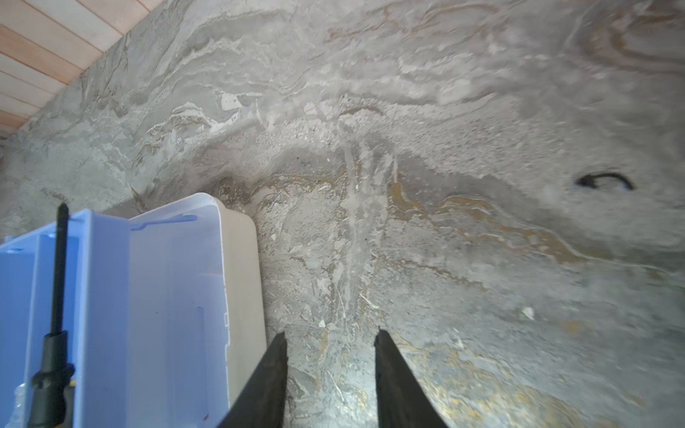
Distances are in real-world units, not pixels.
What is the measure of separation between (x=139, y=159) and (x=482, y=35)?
0.418m

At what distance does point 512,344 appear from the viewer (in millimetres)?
150

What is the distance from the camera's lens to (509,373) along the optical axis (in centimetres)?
14.9

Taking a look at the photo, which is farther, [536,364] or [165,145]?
[165,145]

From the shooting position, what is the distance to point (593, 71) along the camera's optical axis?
151 mm

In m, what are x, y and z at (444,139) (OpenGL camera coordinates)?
(0.090, 0.050, -0.181)

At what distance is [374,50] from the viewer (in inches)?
8.44

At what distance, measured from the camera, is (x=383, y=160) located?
19.8 cm

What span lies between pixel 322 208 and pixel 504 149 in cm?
14.1

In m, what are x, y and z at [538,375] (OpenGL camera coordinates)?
(0.128, -0.093, -0.143)

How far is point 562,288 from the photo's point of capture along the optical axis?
0.472 feet

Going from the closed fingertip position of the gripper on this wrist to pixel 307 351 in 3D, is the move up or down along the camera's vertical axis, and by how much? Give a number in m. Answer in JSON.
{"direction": "down", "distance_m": 0.062}

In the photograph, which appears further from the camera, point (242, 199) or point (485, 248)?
point (242, 199)

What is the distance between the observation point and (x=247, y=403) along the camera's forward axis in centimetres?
6.2

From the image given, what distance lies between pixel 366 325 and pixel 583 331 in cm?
12.9

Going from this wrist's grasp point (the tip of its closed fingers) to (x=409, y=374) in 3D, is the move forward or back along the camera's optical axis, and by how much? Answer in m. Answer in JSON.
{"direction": "back", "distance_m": 0.024}

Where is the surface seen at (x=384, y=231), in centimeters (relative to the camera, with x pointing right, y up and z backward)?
(4.6, -1.6, -19.1)

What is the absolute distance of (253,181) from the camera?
0.251 meters

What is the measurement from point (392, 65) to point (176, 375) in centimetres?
35.3

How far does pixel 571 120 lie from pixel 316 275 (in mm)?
205

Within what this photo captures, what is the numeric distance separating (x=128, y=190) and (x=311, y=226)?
296 millimetres

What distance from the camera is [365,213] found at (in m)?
0.198

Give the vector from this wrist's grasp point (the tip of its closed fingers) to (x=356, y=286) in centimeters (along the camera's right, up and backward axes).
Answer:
(2.6, -0.7, -9.9)

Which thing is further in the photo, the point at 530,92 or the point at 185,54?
the point at 185,54

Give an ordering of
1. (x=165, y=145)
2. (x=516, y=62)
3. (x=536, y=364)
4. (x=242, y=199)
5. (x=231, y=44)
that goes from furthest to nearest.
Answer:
(x=165, y=145) > (x=231, y=44) > (x=242, y=199) > (x=516, y=62) > (x=536, y=364)

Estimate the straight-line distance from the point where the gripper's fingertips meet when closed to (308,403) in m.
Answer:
0.144

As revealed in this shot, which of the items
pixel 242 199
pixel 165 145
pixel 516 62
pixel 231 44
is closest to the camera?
pixel 516 62
